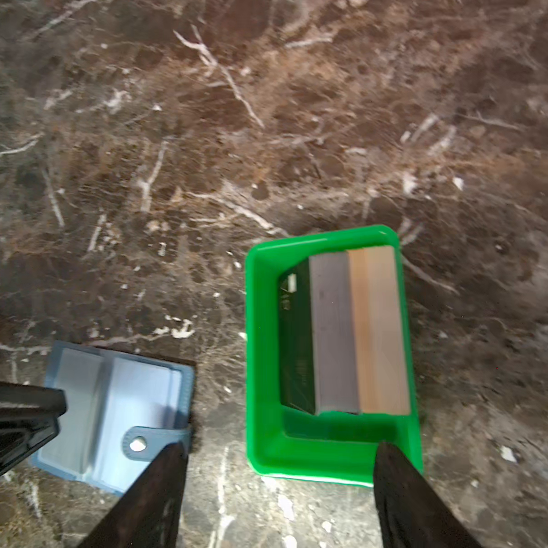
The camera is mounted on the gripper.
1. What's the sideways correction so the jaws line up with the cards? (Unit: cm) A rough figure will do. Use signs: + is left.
-4
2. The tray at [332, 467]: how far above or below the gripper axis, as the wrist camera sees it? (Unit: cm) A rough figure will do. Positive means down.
7
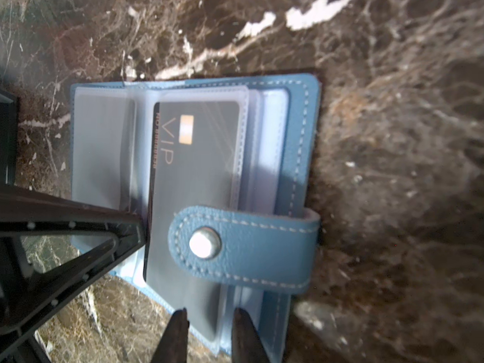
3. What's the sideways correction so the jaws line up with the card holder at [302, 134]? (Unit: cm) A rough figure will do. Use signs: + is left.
-3
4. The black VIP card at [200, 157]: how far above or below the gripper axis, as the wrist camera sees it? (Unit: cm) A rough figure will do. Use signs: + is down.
-5
